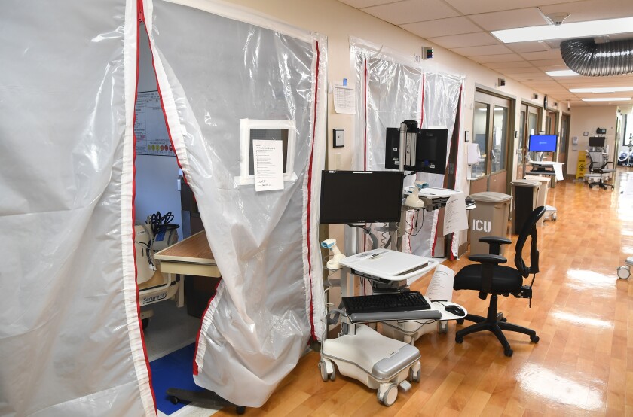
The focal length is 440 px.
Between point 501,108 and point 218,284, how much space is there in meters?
6.00

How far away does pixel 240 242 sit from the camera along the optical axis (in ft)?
7.22

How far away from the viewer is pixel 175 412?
234 cm

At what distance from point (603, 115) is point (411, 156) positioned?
1281 cm

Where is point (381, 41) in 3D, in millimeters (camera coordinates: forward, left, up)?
(3523, -519, 1336)

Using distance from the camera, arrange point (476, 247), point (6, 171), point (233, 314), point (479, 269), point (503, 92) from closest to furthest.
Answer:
1. point (6, 171)
2. point (233, 314)
3. point (479, 269)
4. point (476, 247)
5. point (503, 92)

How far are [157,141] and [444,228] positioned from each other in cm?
267

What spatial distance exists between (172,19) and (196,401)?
1927 mm

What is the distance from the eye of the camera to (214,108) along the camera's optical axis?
208cm

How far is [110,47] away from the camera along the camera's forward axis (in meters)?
1.67

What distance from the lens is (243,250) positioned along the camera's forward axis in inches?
88.0

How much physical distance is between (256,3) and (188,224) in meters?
2.00

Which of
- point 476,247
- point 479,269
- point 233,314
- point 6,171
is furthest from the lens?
point 476,247

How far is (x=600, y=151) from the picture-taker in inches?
459

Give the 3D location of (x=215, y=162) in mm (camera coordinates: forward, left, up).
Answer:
(2082, 474, 215)

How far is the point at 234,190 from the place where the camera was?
2191 mm

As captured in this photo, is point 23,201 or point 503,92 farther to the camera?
point 503,92

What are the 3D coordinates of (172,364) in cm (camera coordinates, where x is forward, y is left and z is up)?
(282, 92, -100)

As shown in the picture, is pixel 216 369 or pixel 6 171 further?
pixel 216 369

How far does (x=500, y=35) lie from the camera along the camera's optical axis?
411 cm

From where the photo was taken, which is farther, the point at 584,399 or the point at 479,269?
the point at 479,269

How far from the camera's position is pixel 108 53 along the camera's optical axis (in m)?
1.66

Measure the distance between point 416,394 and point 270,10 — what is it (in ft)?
7.57
